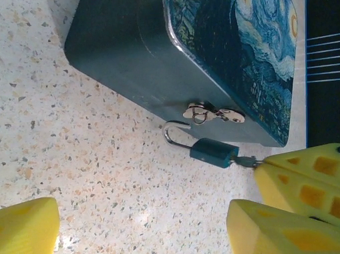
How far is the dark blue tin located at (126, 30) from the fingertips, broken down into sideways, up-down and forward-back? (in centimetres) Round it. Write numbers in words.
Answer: left: one centimetre / up: six centimetres / forward: five centimetres
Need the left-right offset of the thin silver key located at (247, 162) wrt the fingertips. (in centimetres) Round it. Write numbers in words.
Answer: right: six centimetres
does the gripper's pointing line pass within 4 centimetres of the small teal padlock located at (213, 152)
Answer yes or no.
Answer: no
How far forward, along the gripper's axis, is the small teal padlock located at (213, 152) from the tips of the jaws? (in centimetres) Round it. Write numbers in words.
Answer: seven centimetres
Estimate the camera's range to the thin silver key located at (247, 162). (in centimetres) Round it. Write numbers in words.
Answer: sixteen centimetres
